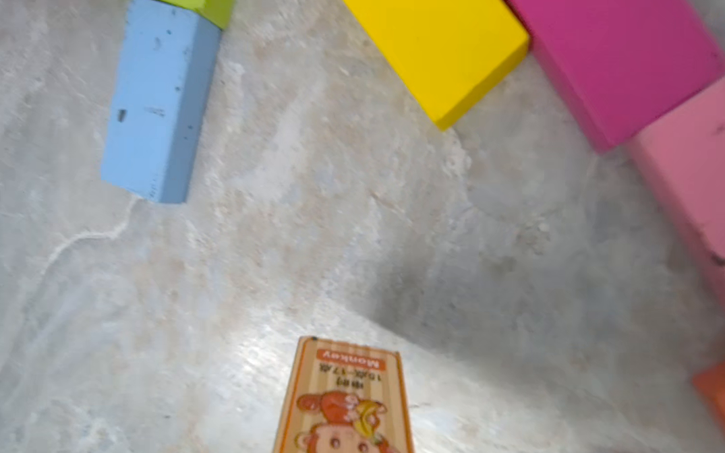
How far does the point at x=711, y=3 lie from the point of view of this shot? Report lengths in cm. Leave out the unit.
12.7
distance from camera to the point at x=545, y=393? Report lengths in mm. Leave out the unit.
138
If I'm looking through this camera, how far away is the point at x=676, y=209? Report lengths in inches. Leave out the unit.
4.7
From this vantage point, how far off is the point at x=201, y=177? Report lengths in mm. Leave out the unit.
172
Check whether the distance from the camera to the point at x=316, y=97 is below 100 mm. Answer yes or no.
No
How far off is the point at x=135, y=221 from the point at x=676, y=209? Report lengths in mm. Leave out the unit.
182
